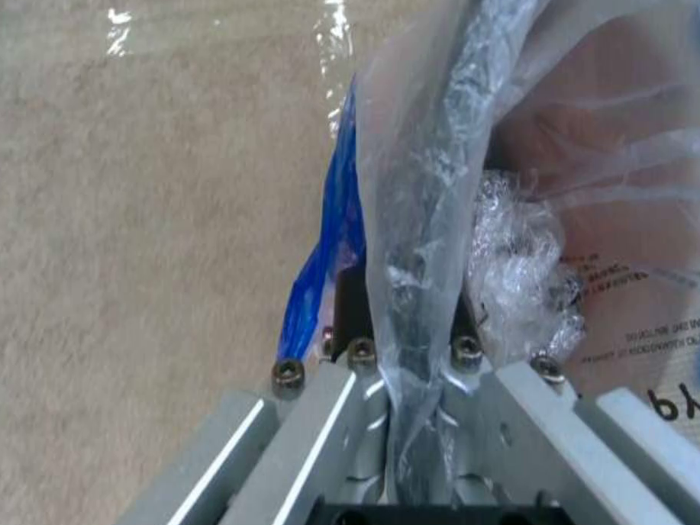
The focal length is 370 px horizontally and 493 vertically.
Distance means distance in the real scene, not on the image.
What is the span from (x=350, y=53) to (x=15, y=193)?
404mm

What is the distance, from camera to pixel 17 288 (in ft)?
1.33

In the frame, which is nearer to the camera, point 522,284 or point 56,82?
point 522,284

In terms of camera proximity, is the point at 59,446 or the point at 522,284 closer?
the point at 522,284

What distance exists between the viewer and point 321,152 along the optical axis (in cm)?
46.2

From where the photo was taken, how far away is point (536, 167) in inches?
8.06

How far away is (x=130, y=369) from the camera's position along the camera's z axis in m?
0.42

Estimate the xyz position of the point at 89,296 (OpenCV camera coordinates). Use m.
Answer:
(-0.291, 0.028, 0.415)

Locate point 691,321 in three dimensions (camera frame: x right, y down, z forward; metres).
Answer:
(0.159, 0.021, 0.168)

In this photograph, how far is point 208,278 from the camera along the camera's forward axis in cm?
43.5

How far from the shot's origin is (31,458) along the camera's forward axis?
0.40 meters

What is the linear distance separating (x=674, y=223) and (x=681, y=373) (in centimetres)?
5.3

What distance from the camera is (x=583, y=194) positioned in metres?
0.19

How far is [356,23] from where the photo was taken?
0.48 m

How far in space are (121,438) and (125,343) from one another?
78 millimetres

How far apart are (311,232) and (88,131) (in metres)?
0.27
